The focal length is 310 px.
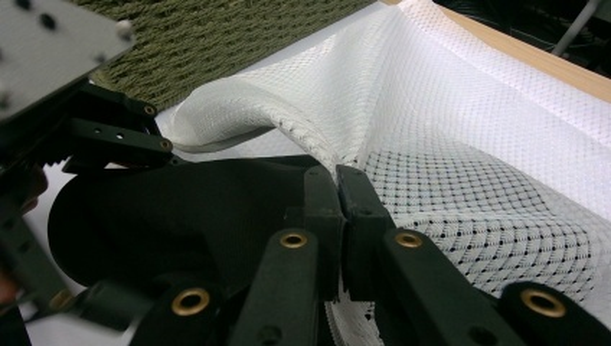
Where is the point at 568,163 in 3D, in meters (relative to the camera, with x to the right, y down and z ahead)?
(0.222, -0.007, 0.262)

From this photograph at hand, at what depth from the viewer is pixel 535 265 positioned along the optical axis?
13.7 centimetres

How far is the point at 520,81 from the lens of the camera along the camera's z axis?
0.325 metres

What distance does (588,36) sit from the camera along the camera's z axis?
4.543 feet

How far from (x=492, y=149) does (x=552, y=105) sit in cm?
9.9

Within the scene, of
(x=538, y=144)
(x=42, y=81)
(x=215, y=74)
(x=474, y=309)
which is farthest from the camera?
(x=215, y=74)

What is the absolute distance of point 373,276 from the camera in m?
0.079

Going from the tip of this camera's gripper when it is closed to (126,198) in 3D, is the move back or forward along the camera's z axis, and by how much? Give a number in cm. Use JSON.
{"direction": "forward", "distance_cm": 4.6}

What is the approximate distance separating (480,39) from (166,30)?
1.235ft

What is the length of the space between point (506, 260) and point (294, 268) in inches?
4.46

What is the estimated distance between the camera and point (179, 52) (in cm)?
28.1

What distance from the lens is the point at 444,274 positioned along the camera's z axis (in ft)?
0.200

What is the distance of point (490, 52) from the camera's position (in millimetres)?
353

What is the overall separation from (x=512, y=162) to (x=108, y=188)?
29.3 cm

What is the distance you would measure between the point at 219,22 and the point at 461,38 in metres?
0.282

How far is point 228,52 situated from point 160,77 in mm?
73

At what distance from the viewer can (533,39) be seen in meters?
1.512

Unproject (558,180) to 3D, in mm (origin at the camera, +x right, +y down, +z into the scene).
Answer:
(205, 7, 251)

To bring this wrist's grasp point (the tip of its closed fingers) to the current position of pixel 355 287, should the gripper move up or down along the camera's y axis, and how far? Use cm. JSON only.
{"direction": "down", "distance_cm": 2.3}

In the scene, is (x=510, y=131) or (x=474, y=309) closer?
(x=474, y=309)

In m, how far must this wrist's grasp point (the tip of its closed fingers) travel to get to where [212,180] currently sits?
0.076

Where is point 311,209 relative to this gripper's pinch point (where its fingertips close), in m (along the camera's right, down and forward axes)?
(-0.007, 0.003, -0.030)

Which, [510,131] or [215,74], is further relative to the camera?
[215,74]

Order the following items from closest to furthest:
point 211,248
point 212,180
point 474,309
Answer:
point 474,309, point 211,248, point 212,180

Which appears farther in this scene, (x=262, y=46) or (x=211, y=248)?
(x=262, y=46)

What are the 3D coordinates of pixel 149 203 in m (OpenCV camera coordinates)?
(-0.078, 0.016, 0.157)

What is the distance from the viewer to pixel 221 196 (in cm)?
15.6
